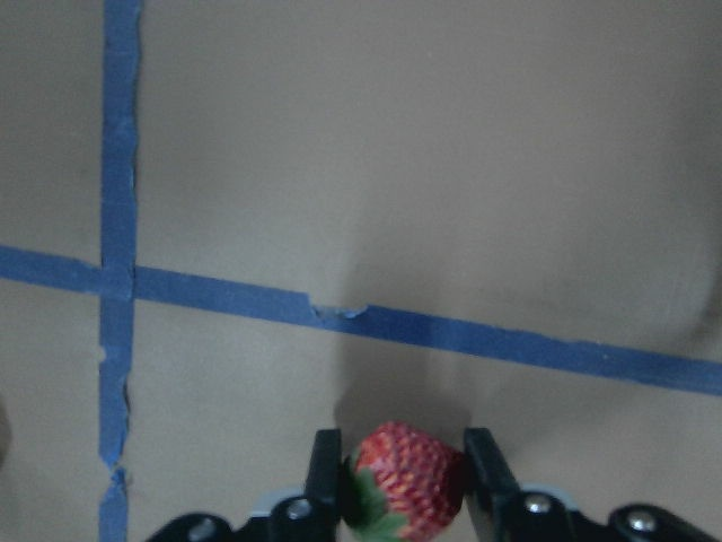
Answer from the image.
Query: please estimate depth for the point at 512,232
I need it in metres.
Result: 0.135 m or so.
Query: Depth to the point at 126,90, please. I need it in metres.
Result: 0.131 m, roughly.
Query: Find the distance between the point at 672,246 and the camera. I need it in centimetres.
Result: Looks like 13.4 cm.
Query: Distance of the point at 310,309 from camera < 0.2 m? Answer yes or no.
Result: yes
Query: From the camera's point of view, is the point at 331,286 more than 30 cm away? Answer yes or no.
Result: no
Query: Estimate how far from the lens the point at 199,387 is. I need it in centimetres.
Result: About 15.5 cm from the camera.
